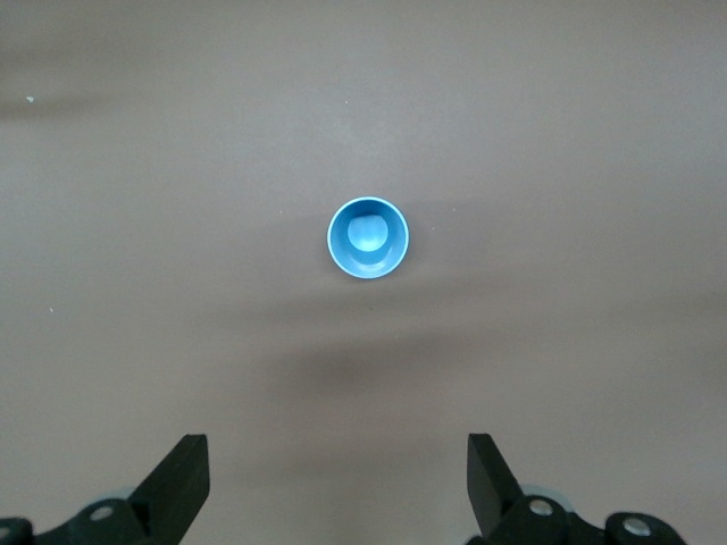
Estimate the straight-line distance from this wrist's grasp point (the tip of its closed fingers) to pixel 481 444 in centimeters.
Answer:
5.4

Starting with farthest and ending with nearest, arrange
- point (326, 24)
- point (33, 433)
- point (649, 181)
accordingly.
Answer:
1. point (33, 433)
2. point (649, 181)
3. point (326, 24)

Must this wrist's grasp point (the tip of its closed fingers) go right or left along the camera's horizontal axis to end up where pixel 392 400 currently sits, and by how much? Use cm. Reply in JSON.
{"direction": "right", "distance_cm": 4.2}

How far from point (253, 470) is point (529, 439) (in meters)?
0.360

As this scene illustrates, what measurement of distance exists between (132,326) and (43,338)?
4.46 inches

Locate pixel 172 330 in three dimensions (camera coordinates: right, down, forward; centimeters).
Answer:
(-24.0, 6.6, 54.0)

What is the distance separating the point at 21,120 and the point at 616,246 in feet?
2.324

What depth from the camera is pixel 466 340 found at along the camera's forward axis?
54.4 centimetres

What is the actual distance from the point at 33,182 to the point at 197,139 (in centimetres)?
20.0

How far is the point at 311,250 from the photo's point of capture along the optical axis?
525mm

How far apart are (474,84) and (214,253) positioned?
35.9 centimetres

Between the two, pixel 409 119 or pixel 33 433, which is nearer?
pixel 409 119

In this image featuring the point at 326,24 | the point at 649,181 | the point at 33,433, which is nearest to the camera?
the point at 326,24

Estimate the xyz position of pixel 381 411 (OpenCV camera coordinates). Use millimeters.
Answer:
(18, 170, 558)

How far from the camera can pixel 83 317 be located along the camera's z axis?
1.760ft

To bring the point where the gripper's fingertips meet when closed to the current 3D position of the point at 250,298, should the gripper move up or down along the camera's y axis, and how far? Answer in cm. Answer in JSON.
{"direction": "up", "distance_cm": 3.7}

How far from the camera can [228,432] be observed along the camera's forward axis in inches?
22.10

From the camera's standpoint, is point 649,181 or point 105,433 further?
point 105,433

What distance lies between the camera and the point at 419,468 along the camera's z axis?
570mm

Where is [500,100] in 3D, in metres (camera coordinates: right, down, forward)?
(0.151, -0.201, 0.497)

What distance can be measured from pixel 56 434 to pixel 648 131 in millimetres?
816

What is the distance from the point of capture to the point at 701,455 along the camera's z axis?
0.571m

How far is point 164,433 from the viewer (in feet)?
1.841

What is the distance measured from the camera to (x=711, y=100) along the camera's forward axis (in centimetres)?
49.8

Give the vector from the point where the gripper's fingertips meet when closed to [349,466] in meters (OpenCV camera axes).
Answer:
(-0.013, 0.183, 0.405)

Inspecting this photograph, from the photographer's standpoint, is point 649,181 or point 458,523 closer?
point 649,181

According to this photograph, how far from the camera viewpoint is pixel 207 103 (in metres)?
0.495
